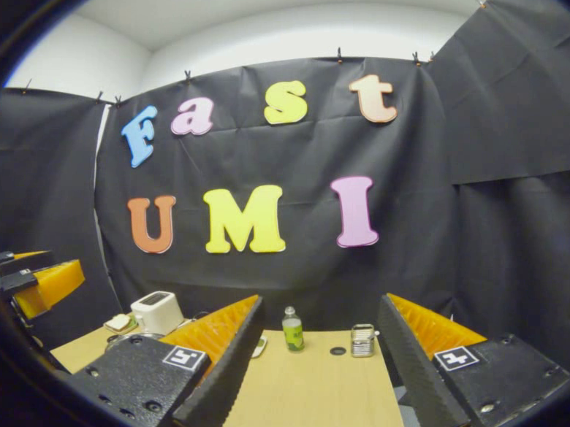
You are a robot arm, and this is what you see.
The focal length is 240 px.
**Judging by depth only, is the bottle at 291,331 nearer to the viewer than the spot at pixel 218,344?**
nope

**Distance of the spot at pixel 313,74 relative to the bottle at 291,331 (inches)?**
48.3 in

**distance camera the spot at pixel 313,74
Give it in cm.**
I'd say 94.8 cm.

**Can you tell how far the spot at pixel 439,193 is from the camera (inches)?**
It's 31.9 in away.

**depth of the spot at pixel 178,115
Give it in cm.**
Close to 100.6 cm.

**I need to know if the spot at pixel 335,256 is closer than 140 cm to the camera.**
yep

